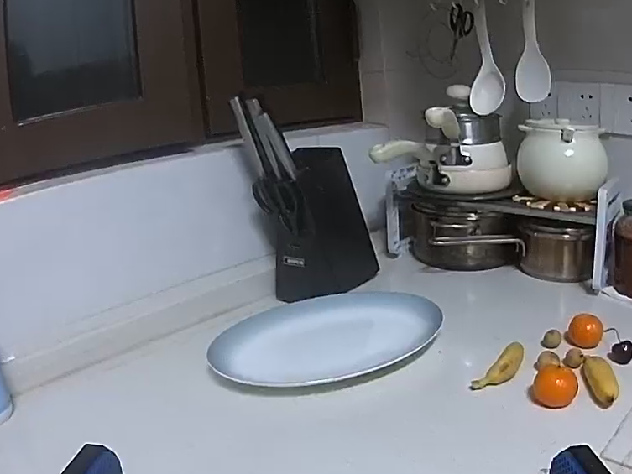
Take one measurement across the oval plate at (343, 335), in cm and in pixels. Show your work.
Real size ≈ 30.8 cm
Edges: (208, 363), (442, 317)
Apparent size = √((442 - 208)² + (363 - 317)²) = 238 px
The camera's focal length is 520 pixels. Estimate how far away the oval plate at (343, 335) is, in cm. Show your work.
Distance from the camera = focal length × real size / apparent size = 520 × 30.8 / 238 = 67.3 cm
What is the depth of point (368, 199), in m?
0.982
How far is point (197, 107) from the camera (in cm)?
76.5
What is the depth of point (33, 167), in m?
0.594
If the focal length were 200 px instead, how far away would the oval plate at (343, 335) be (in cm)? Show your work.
Distance from the camera = focal length × real size / apparent size = 200 × 30.8 / 238 = 25.9 cm
